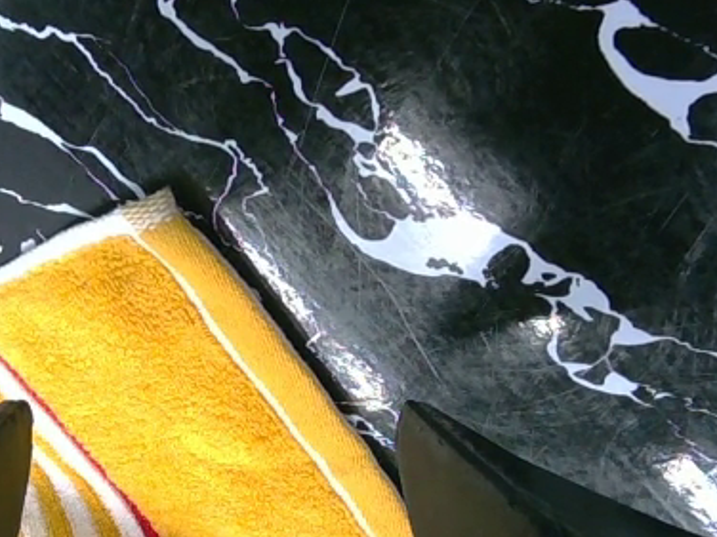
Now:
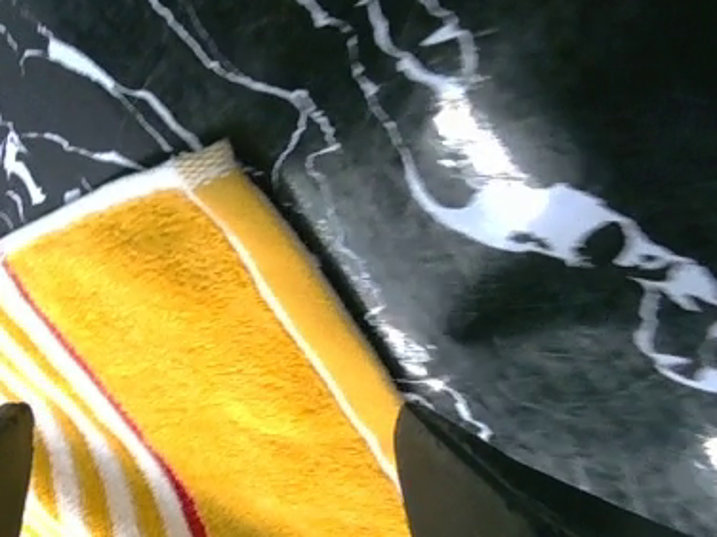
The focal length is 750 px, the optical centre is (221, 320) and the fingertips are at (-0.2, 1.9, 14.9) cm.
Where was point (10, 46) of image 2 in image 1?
out of view
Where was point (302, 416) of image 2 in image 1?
[255, 443]
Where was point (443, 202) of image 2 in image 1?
[366, 235]
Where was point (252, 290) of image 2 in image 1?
[201, 325]
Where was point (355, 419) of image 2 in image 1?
[304, 443]
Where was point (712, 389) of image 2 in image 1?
[616, 392]
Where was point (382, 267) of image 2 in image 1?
[317, 297]
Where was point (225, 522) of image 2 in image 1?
out of view
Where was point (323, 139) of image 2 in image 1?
[255, 183]
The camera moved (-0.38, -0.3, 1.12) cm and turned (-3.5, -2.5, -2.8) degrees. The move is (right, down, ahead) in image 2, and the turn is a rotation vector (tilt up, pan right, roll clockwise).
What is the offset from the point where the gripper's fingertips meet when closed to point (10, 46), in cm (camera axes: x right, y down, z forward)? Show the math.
Same point in image 1: out of view, so can't triangulate
Depth by eye ~ 16.0 cm
Right of the camera = (x - centre x) * depth / focal length = (10 - 221) * 16.0 / 750 = -4.5 cm
Down from the camera = (y - centre y) * depth / focal length = (46 - 320) * 16.0 / 750 = -5.8 cm
From the fingertips = (right, down, depth) - fingertips = (-4.5, -5.8, 16.0) - (-0.2, 1.9, 14.9) = (-4.3, -7.7, 1.1) cm
If I closed now, would that point be between the fingertips? no
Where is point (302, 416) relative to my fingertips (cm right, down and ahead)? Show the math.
Same point in image 1: (255, 443)
Lens distortion: small
With the camera's turn undone = (255, 443) rotated by (3.5, 2.5, 2.8) degrees = (283, 399)
Disparity in x = 283 - 302 = -19 px
Pixels from centre = 283 - 221 = 62 px
Depth = (focal length * move right - pixels from centre * move ahead) / disparity = (750 * (-0.38) - 62 * 1.12) / (-19) = (-285 - 69.44) / (-19) = -354.44 / (-19) = 18.7 cm
Right of the camera = (x - centre x) * depth / focal length = (302 - 221) * 18.7 / 750 = 2.0 cm
Down from the camera = (y - centre y) * depth / focal length = (416 - 320) * 18.7 / 750 = 2.4 cm
From the fingertips = (right, down, depth) - fingertips = (2.0, 2.4, 18.7) - (-0.2, 1.9, 14.9) = (2.2, 0.5, 3.8) cm
If I closed now, would that point be between the fingertips? no
